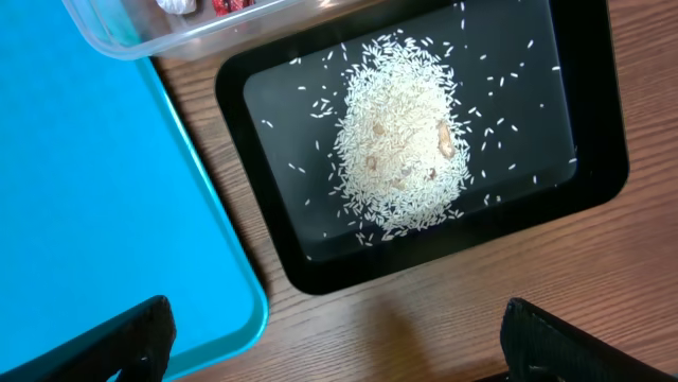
**Question:** Left or right: where is the black tray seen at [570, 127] relative to the jaws?
**Answer:** right

**Question:** how far is the black tray in front of gripper along the direction its pointing
Report lengths in meters. A rough figure will do. Digits only.
**Answer:** 0.21

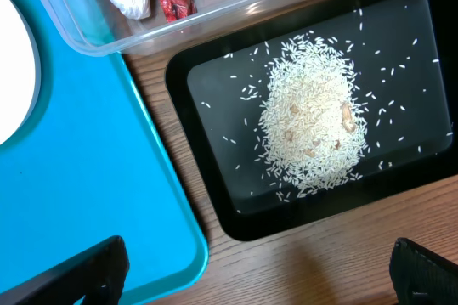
**Question:** Left or right: where is the black tray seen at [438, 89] relative to the jaws?
**Answer:** right

**Question:** how far is the black tray in front of gripper along the direction its pointing
Report lengths in meters. A rough figure will do. Digits only.
**Answer:** 0.21

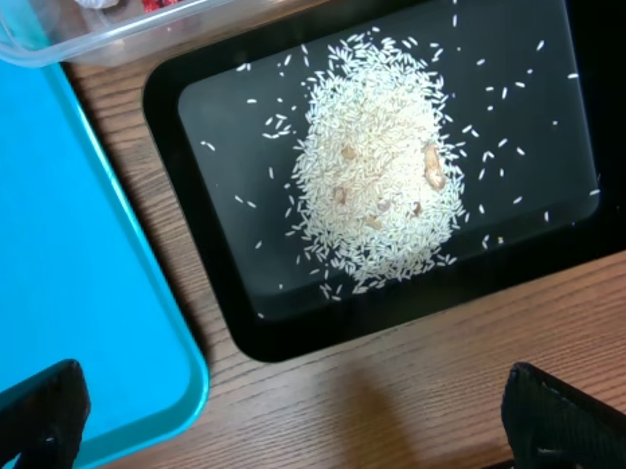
**Question:** Left or right: where is the black tray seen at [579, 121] relative to the jaws?
**Answer:** right

**Question:** how far is the black tray in front of gripper along the direction its pointing
Report lengths in meters. A rough figure will do. Digits only.
**Answer:** 0.21

